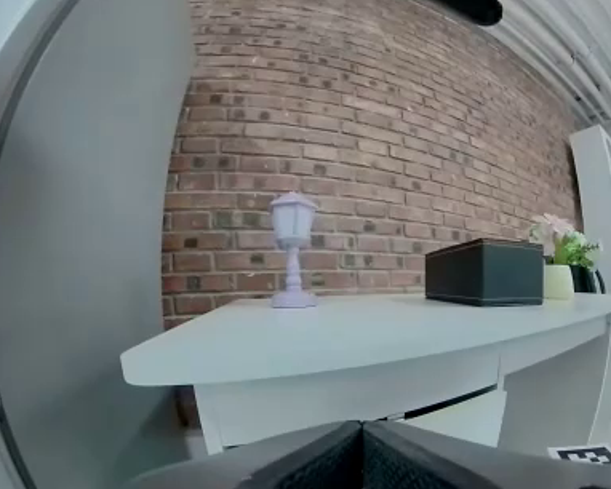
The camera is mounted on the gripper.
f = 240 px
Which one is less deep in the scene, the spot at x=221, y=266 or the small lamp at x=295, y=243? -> The closer one is the small lamp at x=295, y=243.
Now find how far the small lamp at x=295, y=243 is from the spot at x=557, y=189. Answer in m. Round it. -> Around 1.81 m.
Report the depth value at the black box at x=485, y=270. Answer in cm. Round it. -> It's 27 cm away.
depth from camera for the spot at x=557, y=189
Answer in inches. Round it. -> Looks like 43 in.
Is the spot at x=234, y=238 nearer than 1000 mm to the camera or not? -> Yes
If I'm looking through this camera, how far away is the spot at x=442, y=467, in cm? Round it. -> 4 cm from the camera.
